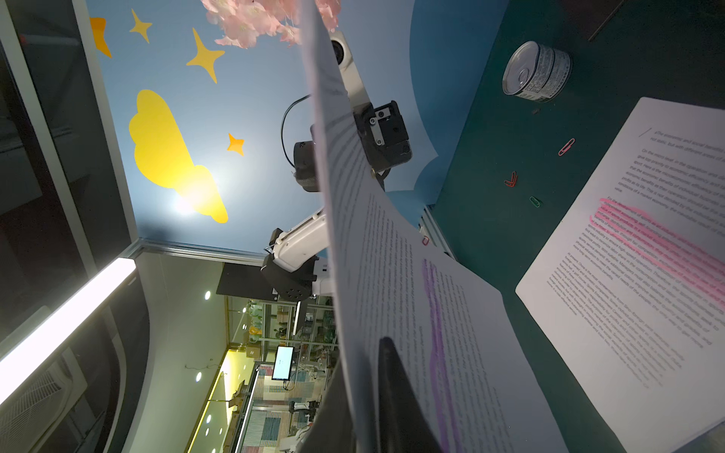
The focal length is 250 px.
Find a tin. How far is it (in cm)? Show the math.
Position in the image: (535, 72)
Edge pixels: (507, 63), (565, 83)
Size in the image = √((565 - 507)² + (83 - 63)²) = 61 px
True size ≈ 9.6 cm
Distance from the camera = focal length × true size / size in the image = 250 × 9.6 / 61 = 39.3 cm
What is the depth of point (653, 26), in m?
0.30
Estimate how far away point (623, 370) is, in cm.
27.8
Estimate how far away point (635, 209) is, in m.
0.29
